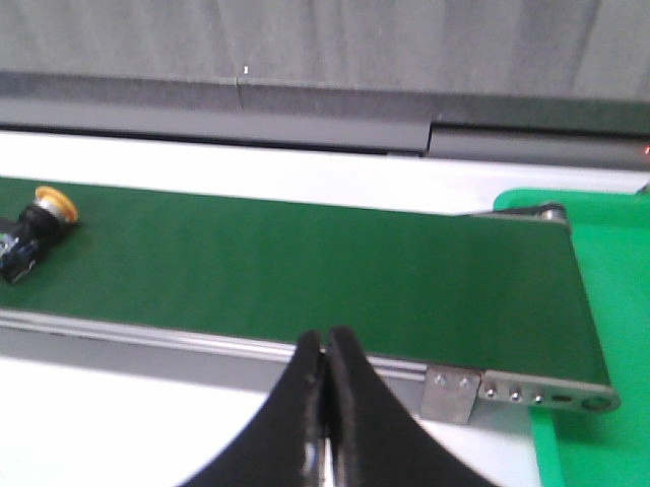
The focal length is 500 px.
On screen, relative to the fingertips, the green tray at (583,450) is lower.
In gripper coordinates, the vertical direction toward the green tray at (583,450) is down.
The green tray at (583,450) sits 31.1 cm from the gripper's fingertips.
